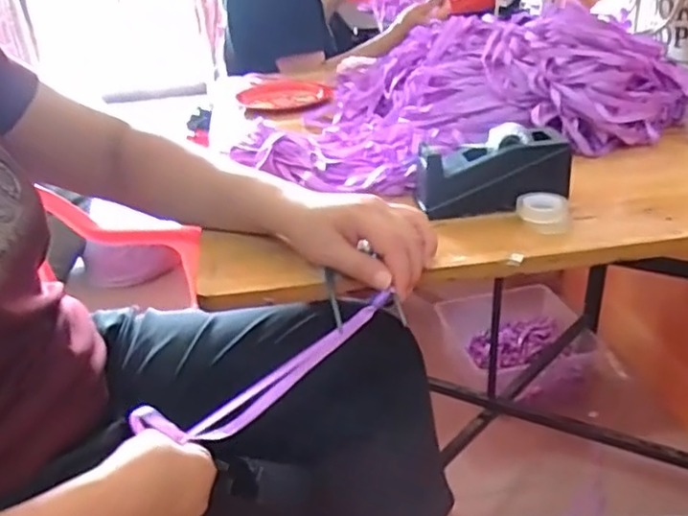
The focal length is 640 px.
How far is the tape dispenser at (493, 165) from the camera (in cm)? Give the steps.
Edges: (416, 179), (571, 158)
Real size: about 15.7 cm
Size in pixels = sqrt((571 - 416)^2 + (179 - 158)^2) = 156 px
Distance from the camera = focal length * real size / size in pixels = 640 * 15.7 / 156 = 64.4 cm
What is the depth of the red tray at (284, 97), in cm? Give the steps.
Edges: (236, 94), (332, 94)
Real size: about 16.6 cm
Size in pixels = 332 - 236 = 96 px
Distance from the camera = focal length * real size / size in pixels = 640 * 16.6 / 96 = 110.7 cm
